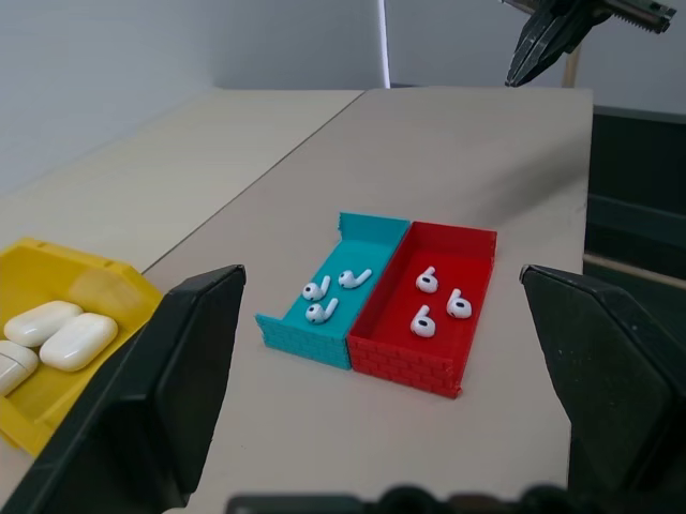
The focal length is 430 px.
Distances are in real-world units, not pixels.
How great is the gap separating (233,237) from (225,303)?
376 mm

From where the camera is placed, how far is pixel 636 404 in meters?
0.064

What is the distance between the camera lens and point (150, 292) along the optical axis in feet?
0.991

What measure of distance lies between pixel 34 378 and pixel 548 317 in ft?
1.232

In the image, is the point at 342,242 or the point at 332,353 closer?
the point at 332,353

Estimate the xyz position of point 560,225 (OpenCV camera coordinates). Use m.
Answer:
(0.205, -0.030, 0.393)

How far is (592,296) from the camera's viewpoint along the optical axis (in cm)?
7.6

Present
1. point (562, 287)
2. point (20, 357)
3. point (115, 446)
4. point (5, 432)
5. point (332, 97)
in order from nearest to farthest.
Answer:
point (115, 446) → point (562, 287) → point (5, 432) → point (20, 357) → point (332, 97)

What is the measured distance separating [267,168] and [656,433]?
56.1 centimetres

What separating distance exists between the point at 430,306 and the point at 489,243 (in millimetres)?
79

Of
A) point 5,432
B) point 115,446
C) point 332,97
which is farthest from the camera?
point 332,97

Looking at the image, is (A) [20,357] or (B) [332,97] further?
(B) [332,97]

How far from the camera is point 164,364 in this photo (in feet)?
0.205

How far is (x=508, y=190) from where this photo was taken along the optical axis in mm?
453

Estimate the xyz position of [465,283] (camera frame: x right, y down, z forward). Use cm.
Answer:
(10.1, 2.1, 34.5)

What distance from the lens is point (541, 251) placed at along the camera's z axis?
1.204ft

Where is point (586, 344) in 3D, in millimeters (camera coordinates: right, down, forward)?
(45, 16, 77)

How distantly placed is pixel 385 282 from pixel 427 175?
0.224 m

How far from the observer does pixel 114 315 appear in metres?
0.334

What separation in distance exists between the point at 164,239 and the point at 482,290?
0.339m

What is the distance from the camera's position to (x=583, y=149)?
50.7 centimetres

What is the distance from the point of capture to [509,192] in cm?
45.1
